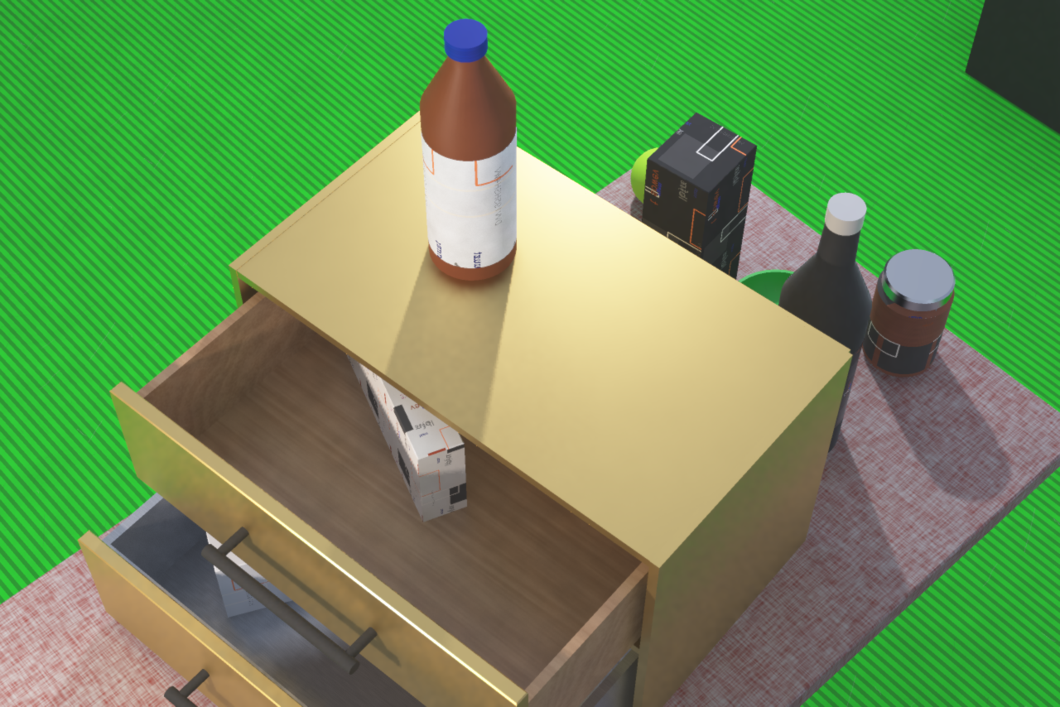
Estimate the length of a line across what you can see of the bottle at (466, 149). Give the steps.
Real size ≈ 6.8 cm
Opposite edges: (422, 149), (516, 149)
Size in the image = 516 - 422 = 94 px
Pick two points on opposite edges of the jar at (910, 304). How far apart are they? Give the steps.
Real size ≈ 12.5 cm
Opposite edges: (888, 374), (928, 250)
Size in the image = √((928 - 888)² + (374 - 250)²) = 130 px
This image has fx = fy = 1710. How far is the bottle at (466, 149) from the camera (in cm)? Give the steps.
Distance from the camera = focal length · real size / size in the image = 1710 · 6.8 / 94 = 123.7 cm
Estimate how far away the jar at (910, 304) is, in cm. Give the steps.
Distance from the camera = focal length · real size / size in the image = 1710 · 12.5 / 130 = 164.4 cm
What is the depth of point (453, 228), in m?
1.288
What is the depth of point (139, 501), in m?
2.262
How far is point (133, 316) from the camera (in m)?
2.451
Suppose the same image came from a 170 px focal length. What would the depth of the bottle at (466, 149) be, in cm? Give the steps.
Distance from the camera = focal length · real size / size in the image = 170 · 6.8 / 94 = 12.3 cm
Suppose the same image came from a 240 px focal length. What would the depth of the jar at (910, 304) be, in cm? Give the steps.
Distance from the camera = focal length · real size / size in the image = 240 · 12.5 / 130 = 23.1 cm
